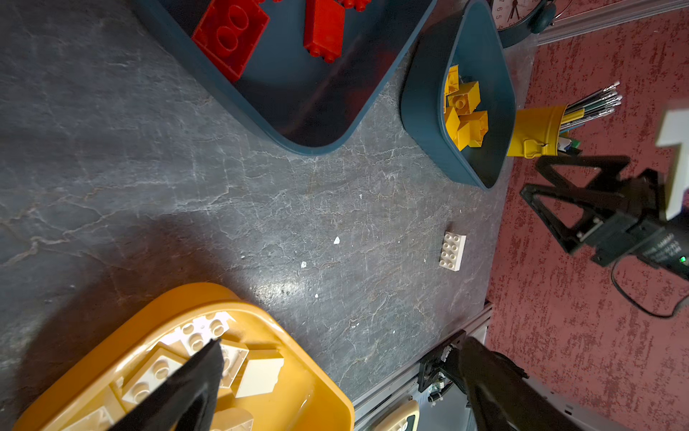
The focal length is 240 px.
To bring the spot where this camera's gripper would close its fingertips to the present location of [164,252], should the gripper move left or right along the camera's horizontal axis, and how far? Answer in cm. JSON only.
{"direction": "left", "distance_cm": 12.8}

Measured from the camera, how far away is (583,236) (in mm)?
246

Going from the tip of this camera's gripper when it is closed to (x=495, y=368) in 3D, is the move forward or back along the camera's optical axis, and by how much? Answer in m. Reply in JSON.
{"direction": "back", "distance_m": 0.019}

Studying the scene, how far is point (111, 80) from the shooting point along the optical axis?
0.144 m

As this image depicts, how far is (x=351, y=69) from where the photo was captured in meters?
0.232

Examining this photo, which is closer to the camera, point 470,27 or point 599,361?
point 470,27

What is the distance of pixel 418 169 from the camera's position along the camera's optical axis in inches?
14.52

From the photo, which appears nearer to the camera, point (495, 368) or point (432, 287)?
point (495, 368)

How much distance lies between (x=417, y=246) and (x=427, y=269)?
0.215 feet

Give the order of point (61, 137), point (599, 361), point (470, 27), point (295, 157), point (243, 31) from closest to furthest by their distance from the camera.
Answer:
point (61, 137) < point (243, 31) < point (295, 157) < point (470, 27) < point (599, 361)

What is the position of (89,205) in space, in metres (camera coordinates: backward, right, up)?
(-0.147, -0.153, 0.004)

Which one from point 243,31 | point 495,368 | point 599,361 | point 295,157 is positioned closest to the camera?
point 495,368

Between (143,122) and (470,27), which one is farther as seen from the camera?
(470,27)

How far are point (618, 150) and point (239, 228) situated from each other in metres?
0.828

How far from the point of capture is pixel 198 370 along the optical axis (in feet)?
0.257

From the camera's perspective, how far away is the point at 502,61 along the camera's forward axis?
347 mm

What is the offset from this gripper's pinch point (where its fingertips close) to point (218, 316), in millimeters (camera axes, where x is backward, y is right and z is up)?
(-102, -99, -27)

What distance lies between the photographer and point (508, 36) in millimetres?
398

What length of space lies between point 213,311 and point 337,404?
19.0 cm

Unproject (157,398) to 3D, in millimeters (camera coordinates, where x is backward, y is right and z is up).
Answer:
(-66, -51, -47)

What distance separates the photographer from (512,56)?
53.4 cm

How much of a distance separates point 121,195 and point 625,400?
0.979m

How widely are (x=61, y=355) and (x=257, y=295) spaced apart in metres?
0.124

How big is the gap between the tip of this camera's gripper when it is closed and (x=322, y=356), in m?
0.237

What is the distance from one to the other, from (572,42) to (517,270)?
0.579m

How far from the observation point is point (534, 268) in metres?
0.679

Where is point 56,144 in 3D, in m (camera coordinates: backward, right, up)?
(-0.134, -0.159, 0.036)
